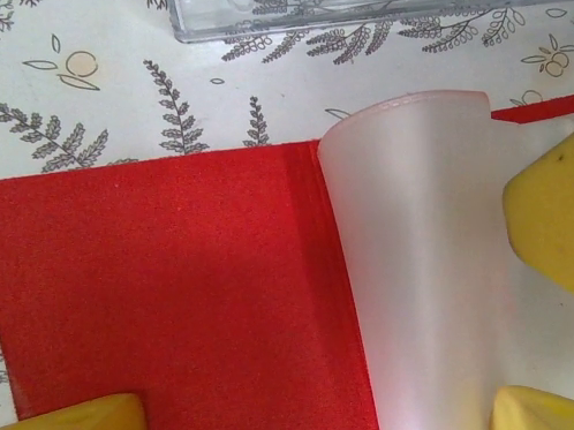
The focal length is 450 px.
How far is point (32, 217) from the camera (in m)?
0.10
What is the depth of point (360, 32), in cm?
12.3
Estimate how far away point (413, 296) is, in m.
0.10
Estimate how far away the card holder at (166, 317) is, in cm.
10.2
